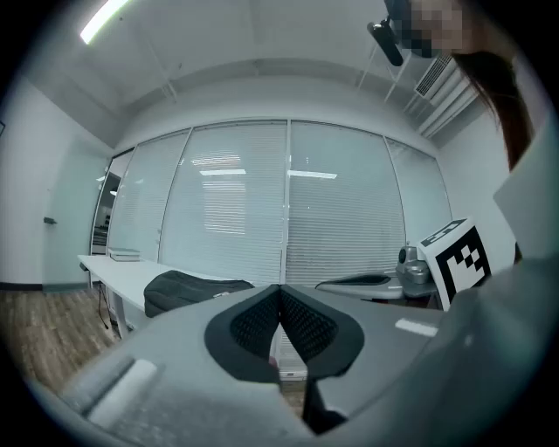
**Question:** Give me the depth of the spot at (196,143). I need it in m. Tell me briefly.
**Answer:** Looking through the camera, the spot at (196,143) is about 1.157 meters away.

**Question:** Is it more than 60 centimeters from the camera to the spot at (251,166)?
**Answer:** Yes.

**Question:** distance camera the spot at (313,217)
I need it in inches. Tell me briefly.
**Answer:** The camera sees the spot at (313,217) at a depth of 39.3 inches.

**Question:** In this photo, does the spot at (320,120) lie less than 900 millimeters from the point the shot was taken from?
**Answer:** No.

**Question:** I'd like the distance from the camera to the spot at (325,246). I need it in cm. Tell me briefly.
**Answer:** The estimated depth of the spot at (325,246) from the camera is 95.5 centimeters.

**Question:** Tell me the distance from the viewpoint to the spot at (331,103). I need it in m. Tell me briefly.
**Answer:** The depth of the spot at (331,103) is 1.300 meters.

